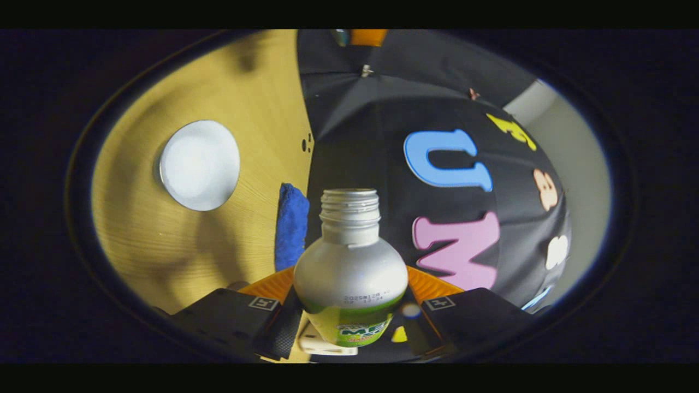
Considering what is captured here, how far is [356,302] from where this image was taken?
0.075 metres

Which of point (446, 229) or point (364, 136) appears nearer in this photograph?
point (446, 229)

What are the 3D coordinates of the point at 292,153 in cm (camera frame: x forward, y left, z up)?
(39.3, 15.0, 16.7)

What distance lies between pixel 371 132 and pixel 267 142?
1.411ft

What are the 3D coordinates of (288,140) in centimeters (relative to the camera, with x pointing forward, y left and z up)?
(34.9, 15.1, 19.2)

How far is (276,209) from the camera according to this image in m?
0.309

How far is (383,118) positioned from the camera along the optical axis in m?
0.529

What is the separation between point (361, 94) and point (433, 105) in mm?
293

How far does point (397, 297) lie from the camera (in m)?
0.086

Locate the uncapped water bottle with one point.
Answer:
[349,273]

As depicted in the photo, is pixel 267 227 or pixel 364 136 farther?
pixel 364 136

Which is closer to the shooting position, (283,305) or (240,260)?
(283,305)

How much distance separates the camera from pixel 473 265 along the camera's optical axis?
1.225ft

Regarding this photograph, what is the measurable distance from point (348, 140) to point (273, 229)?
457 mm

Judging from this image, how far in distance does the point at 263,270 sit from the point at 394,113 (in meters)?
0.684

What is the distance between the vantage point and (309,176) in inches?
22.52

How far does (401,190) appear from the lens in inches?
18.69

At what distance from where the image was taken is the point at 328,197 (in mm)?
90
